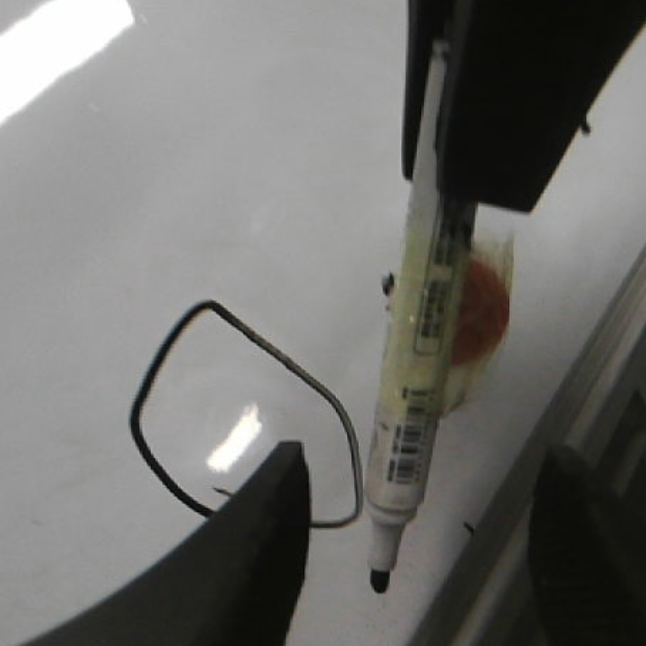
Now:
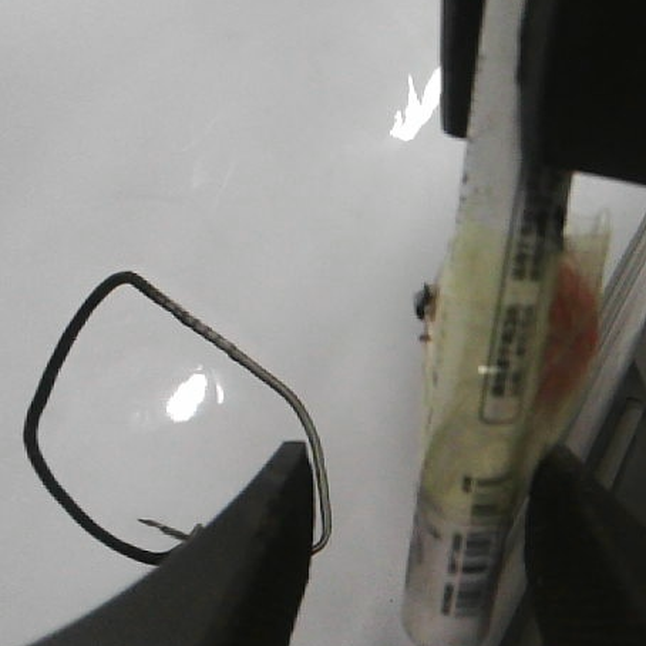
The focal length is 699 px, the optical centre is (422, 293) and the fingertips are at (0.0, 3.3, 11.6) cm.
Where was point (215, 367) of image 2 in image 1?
[275, 375]
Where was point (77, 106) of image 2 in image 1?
[171, 173]
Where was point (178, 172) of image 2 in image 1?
[246, 223]
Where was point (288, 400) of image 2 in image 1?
[330, 401]
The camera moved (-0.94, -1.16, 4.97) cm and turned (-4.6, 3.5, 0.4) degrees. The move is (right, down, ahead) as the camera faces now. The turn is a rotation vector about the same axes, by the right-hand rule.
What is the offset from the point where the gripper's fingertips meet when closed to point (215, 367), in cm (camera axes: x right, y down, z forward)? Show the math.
In image 1: (275, 375)
Lens distortion: small
With the camera's turn undone = (275, 375) rotated by (4.6, -3.5, -0.4) degrees = (231, 320)
Disparity in y = 320 - 367 = -47 px
Pixels from centre = 320 - 293 = 27 px
Depth = (focal length · move down - pixels from centre · move ahead) / disparity = (699 · (-1.16) - 27 · 4.97) / (-47) = (-810.84 - 134.19) / (-47) = -945.03 / (-47) = 20.1 cm
Right of the camera = (x - centre x) · depth / focal length = (215 - 422) · 20.1 / 699 = -6.0 cm
Down from the camera = (y - centre y) · depth / focal length = (367 - 293) · 20.1 / 699 = 2.1 cm
From the fingertips = (right, down, depth) - fingertips = (-6.0, 2.1, 20.1) - (0.0, 3.3, 11.6) = (-6.0, -1.2, 8.5) cm
If I closed now, would that point be between the fingertips? no
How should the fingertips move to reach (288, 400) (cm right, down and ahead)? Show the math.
In image 1: (330, 401)
Lens distortion: small
With the camera's turn undone = (330, 401) rotated by (4.6, -3.5, -0.4) degrees = (288, 346)
Disparity in y = 346 - 400 = -54 px
Pixels from centre = 346 - 293 = 53 px
Depth = (focal length · move down - pixels from centre · move ahead) / disparity = (699 · (-1.16) - 53 · 4.97) / (-54) = (-810.84 - 263.41) / (-54) = -1074.25 / (-54) = 19.9 cm
Right of the camera = (x - centre x) · depth / focal length = (288 - 422) · 19.9 / 699 = -3.8 cm
Down from the camera = (y - centre y) · depth / focal length = (400 - 293) · 19.9 / 699 = 3.0 cm
From the fingertips = (right, down, depth) - fingertips = (-3.8, 3.0, 19.9) - (0.0, 3.3, 11.6) = (-3.8, -0.3, 8.3) cm
If I closed now, would that point be between the fingertips? no
